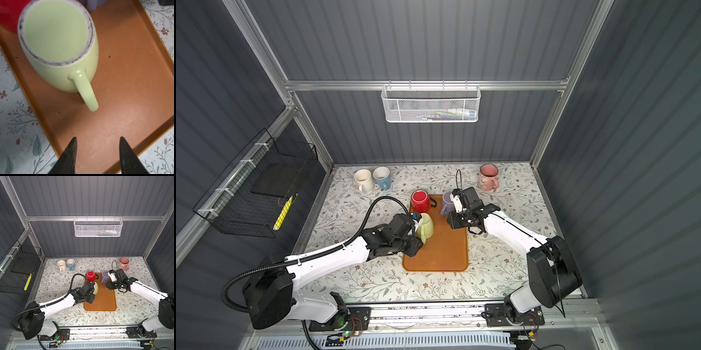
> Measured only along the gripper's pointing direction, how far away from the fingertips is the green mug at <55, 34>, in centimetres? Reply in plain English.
Roughly 2.6 cm.
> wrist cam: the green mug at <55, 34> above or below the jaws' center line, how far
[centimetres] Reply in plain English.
That's 8.8 cm up, gripper frame.
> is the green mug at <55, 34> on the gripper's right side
no
